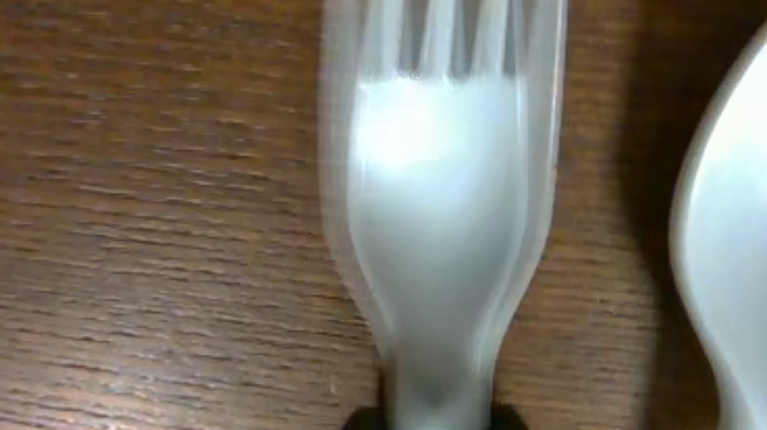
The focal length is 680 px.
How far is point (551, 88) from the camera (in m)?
0.083
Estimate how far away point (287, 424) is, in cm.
10.1
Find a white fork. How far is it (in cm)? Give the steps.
Position in the image: (441, 94)
Edge pixels: (324, 201), (549, 214)
Size in pixels = √((549 - 324)² + (214 - 201)²) = 225 px
Real size ≈ 2.9 cm
Distance from the camera = focal length · real size / size in pixels = 680 · 2.9 / 225 = 8.8 cm
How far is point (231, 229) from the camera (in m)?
0.093
